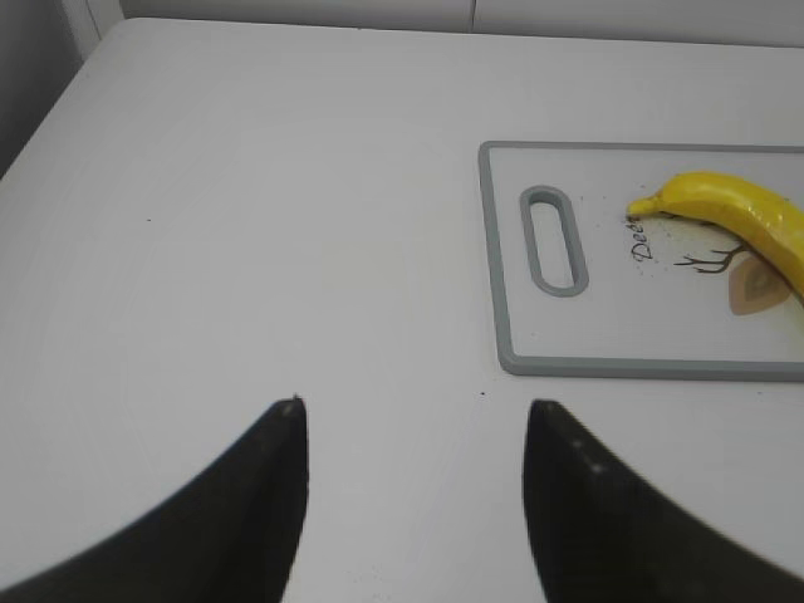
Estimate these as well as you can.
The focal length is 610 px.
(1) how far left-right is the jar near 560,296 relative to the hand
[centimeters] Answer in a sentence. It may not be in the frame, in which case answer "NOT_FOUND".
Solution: NOT_FOUND
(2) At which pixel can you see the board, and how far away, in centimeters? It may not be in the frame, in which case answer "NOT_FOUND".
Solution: 496,289, 42.6 centimeters
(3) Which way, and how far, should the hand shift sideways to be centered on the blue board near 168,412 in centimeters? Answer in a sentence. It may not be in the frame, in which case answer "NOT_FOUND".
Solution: NOT_FOUND
